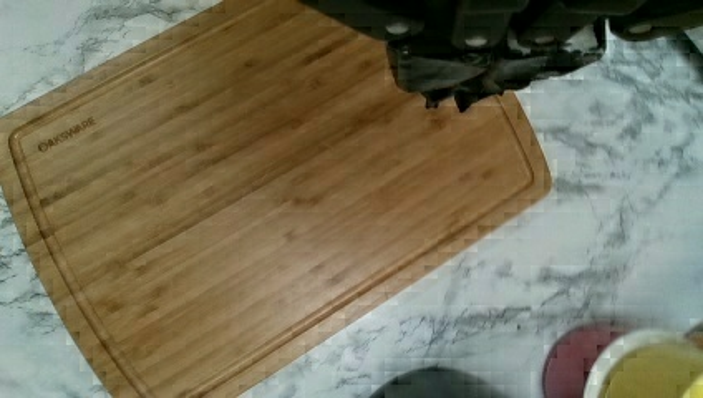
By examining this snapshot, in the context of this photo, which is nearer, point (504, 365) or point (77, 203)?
point (77, 203)

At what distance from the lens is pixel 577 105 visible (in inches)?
19.25

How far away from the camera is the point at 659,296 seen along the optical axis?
18.53 inches

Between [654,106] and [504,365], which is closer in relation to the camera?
[504,365]

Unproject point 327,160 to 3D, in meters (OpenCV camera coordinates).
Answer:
(-0.028, -0.029, 0.441)

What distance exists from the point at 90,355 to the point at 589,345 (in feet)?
1.280

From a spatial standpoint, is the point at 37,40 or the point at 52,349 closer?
the point at 52,349

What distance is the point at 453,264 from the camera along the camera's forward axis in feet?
1.494

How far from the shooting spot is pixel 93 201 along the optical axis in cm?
42.0

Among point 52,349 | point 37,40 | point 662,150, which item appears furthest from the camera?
point 662,150

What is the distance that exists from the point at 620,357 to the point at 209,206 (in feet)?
1.094

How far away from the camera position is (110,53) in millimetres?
454

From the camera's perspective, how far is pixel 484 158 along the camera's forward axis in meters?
0.455

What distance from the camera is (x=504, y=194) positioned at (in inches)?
17.82

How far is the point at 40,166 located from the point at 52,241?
0.063 m

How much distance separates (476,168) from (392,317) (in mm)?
150

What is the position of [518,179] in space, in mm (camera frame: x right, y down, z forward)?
(141, -12, 455)

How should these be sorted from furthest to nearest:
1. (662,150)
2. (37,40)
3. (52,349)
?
1. (662,150)
2. (37,40)
3. (52,349)

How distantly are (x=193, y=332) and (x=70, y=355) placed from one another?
9.7cm

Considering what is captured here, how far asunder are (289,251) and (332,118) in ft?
0.397

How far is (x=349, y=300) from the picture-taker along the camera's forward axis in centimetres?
42.8

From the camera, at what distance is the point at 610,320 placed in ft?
1.520

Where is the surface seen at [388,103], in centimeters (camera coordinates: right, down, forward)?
(2.6, -8.0, 45.5)
